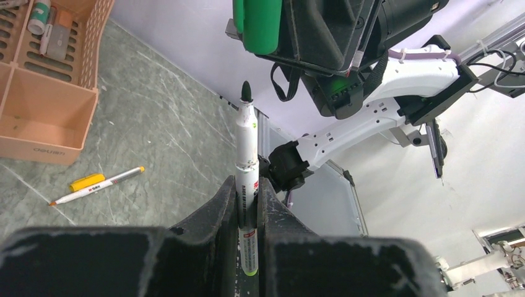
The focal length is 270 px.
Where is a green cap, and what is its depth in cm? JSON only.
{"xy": [261, 25], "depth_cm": 7.3}
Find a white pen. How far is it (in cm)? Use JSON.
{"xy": [246, 142], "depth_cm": 9.7}
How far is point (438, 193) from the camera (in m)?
1.497
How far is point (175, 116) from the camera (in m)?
0.560
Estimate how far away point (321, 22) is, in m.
0.097
